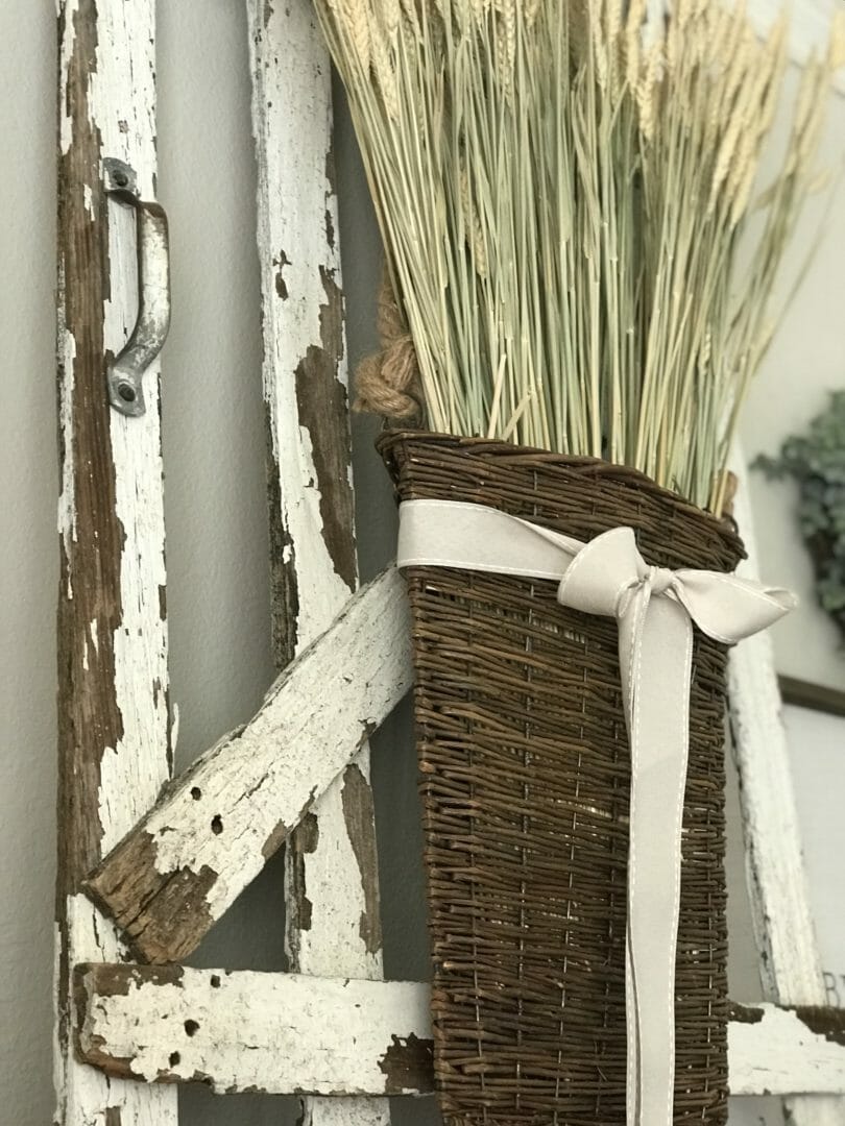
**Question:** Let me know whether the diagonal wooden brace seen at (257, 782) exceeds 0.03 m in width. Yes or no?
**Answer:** Yes.

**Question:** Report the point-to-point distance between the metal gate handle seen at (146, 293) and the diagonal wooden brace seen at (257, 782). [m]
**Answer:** The distance is about 0.32 m.

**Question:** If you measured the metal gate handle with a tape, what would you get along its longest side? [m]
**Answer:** 0.16 m, roughly.

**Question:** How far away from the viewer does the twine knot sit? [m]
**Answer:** Looks like 1.35 m.

